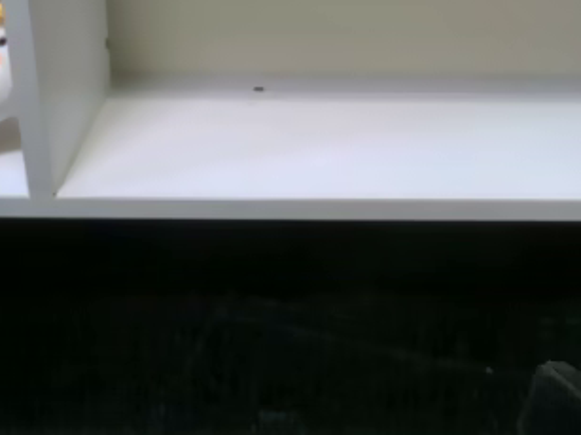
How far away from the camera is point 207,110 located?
410mm

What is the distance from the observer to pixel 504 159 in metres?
0.38

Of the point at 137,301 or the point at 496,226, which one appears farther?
the point at 496,226

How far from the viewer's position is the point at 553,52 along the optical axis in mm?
488

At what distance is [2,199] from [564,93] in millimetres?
395

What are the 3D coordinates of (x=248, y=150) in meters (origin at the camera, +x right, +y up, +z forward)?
(-0.025, 0.040, 0.366)

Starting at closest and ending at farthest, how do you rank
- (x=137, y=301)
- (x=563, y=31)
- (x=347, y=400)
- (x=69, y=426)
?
(x=69, y=426) < (x=347, y=400) < (x=137, y=301) < (x=563, y=31)

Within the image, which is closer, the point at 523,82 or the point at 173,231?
the point at 173,231

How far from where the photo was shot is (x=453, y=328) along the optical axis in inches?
14.48

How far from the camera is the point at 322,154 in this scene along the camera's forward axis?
1.211 ft

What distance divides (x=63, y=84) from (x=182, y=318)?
149mm

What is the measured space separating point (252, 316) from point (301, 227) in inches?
3.67

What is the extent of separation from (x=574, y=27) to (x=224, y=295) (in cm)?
33.3

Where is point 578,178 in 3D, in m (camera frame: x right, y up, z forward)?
(0.159, 0.022, 0.361)

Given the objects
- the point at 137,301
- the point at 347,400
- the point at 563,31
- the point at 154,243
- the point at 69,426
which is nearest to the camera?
the point at 69,426

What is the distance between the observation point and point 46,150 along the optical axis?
0.30 metres

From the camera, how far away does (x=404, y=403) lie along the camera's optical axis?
322 millimetres

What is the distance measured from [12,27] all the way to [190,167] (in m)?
0.12

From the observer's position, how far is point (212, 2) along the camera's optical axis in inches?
17.31

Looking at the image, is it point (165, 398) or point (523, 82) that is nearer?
point (165, 398)

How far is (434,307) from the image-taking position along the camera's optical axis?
1.248 feet

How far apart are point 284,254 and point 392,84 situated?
0.521 feet

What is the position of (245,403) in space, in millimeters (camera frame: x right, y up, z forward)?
(-24, -93, 315)
